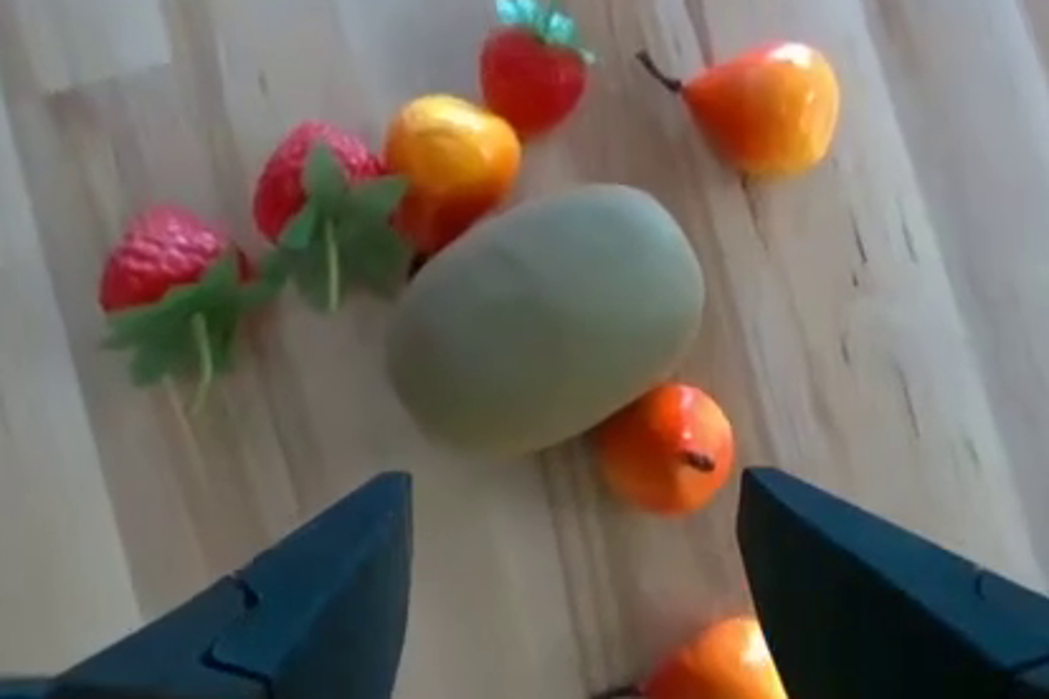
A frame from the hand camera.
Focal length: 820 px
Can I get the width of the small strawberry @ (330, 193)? My estimate is 3.1 centimeters.
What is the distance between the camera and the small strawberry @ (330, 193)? Its depth is about 17.4 centimeters.
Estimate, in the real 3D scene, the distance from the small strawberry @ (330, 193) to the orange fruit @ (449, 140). I get 2.8 centimeters.
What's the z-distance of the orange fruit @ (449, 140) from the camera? I'd estimate 17.8 centimeters.
